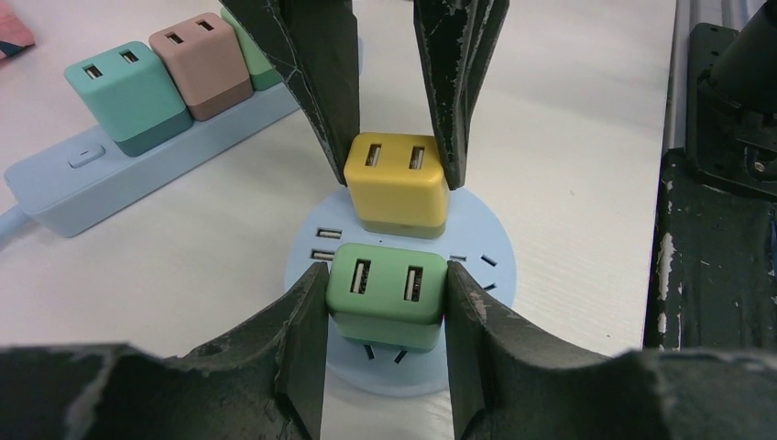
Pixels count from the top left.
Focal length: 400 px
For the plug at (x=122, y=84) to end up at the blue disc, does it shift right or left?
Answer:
right
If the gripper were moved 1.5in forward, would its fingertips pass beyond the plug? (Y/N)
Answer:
N.
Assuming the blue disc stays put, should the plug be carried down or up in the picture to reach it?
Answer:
down
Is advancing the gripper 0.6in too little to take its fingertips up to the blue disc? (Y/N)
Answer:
Y.
